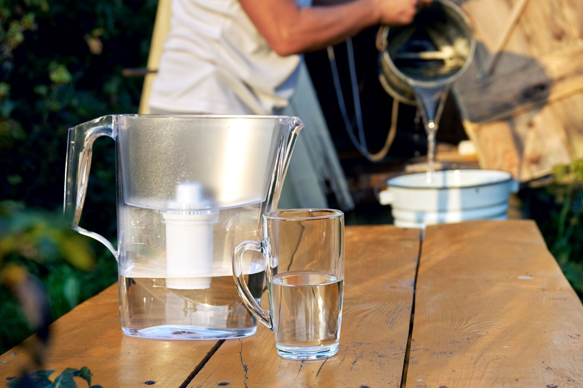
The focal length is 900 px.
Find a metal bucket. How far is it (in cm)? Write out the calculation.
Location: (449, 196)
Edges: (381, 202), (516, 191)
Size in the image = sqrt((516 - 381)^2 + (202 - 191)^2) = 135 px
Physical size: about 30.0 cm
Distance = focal length * physical size / size in the image = 900 * 30.0 / 135 = 200.0 cm
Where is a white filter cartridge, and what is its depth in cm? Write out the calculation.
Location: (189, 240)
Edges: (189, 289), (190, 183)
Size in the image = sqrt((190 - 189)^2 + (289 - 183)^2) = 106 px
Physical size: about 11.5 cm
Distance = focal length * physical size / size in the image = 900 * 11.5 / 106 = 97.6 cm
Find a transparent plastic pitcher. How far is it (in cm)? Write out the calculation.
Location: (185, 214)
Edges: (178, 338), (190, 116)
Size in the image = sqrt((190 - 178)^2 + (338 - 116)^2) = 222 px
Physical size: about 24.4 cm
Distance = focal length * physical size / size in the image = 900 * 24.4 / 222 = 98.9 cm
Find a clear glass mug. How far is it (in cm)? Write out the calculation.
Location: (299, 280)
Edges: (295, 209), (302, 359)
Size in the image = sqrt((302 - 295)^2 + (359 - 209)^2) = 150 px
Physical size: about 15.5 cm
Distance = focal length * physical size / size in the image = 900 * 15.5 / 150 = 93.0 cm
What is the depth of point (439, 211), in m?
1.99
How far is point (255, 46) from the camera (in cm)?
183.3
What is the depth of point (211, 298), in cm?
98.7
